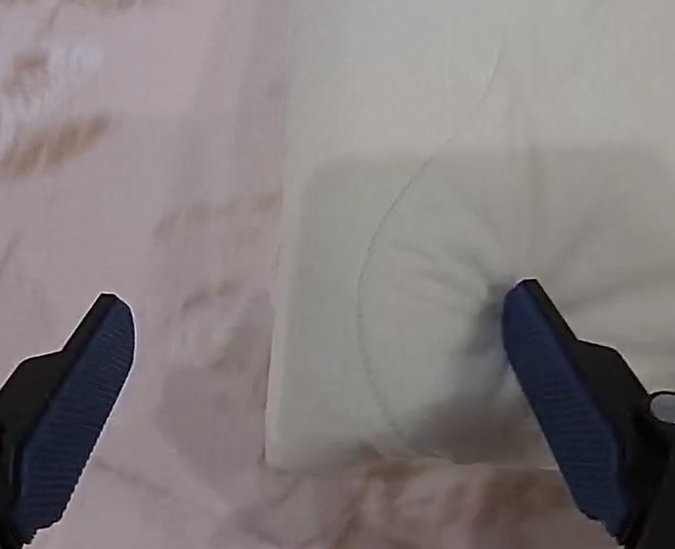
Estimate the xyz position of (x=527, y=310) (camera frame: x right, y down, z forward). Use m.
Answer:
(0.037, 0.008, 0.110)

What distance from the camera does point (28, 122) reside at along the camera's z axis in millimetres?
218

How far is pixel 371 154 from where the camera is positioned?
134mm

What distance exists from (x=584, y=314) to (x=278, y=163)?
0.133 m

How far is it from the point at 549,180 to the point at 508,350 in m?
0.039

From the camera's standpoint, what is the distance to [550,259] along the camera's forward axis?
0.401 feet

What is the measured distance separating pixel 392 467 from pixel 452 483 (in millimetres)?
20

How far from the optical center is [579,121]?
128 millimetres

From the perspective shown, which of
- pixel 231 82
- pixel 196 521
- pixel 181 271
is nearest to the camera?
pixel 196 521

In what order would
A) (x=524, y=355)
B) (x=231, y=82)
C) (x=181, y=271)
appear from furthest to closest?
(x=231, y=82), (x=181, y=271), (x=524, y=355)

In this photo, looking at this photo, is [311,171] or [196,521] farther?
[196,521]

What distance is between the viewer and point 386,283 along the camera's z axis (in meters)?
0.125

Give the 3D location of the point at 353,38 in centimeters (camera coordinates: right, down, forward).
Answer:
(0.5, -6.4, 15.1)

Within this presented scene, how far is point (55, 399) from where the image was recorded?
7.5 centimetres

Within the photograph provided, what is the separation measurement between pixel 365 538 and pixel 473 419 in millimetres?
74

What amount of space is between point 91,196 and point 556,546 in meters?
0.206

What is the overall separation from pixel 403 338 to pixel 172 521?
103mm

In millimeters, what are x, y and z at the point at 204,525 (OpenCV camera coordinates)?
(-40, 81, 169)

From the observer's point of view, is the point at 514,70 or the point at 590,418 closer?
the point at 590,418

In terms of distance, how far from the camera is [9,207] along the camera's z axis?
0.204 metres

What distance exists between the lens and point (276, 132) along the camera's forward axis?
0.222m

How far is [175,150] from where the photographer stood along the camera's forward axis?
0.216m

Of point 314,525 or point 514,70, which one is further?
point 314,525
